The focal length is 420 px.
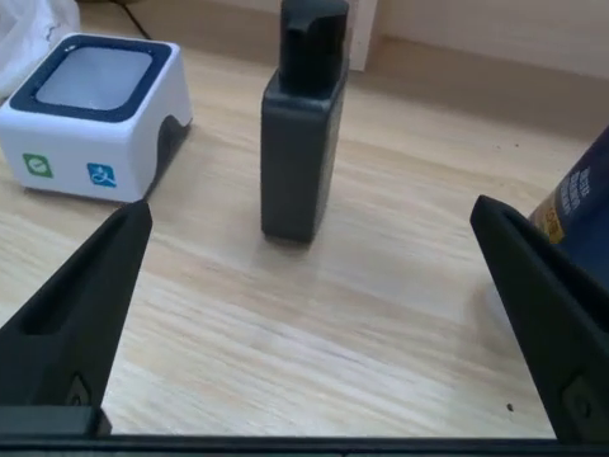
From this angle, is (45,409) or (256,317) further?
(256,317)

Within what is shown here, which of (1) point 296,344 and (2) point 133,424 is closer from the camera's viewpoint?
(2) point 133,424

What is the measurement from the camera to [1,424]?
0.057 m

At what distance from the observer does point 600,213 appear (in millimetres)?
166

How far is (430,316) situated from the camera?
25.4 cm

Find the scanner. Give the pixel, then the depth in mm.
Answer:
(93, 117), 255 mm

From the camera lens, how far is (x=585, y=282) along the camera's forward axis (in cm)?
9.2

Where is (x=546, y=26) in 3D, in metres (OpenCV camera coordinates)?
(0.250, -0.210, 0.441)

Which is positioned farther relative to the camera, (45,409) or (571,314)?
(571,314)

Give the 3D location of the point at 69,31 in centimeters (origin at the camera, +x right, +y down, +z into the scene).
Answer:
(-23.6, -19.8, 40.2)

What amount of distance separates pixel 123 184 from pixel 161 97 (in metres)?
0.068

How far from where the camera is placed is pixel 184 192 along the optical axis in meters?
0.309

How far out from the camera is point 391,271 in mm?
274

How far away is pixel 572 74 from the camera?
0.459 meters

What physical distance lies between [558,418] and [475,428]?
14.7 centimetres

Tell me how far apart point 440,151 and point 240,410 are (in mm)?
261

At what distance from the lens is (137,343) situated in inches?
9.07

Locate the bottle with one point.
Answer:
(305, 127)
